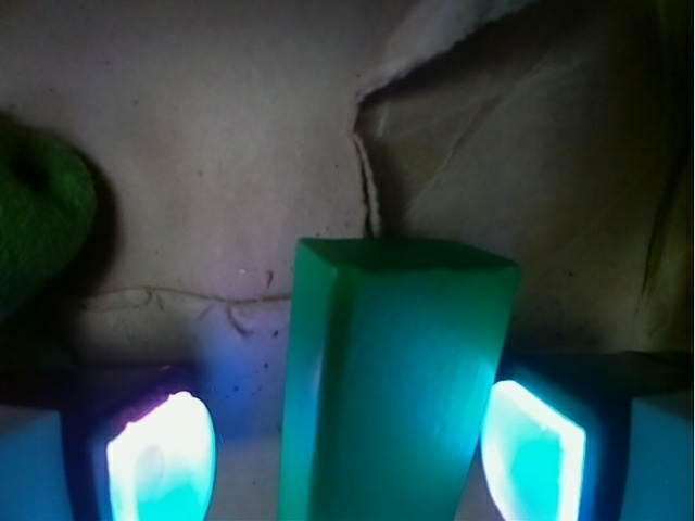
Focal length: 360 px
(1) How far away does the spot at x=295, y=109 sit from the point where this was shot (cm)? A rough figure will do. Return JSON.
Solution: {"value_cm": 6}
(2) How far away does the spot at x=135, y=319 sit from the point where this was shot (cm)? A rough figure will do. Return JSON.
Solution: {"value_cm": 6}
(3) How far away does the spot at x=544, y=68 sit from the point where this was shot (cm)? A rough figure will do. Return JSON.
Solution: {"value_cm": 6}
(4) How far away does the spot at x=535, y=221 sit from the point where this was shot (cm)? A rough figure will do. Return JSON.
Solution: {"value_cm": 7}
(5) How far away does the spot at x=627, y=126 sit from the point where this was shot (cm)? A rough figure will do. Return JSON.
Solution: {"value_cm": 6}
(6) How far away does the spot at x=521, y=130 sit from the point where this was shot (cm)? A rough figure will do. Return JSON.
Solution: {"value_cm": 6}
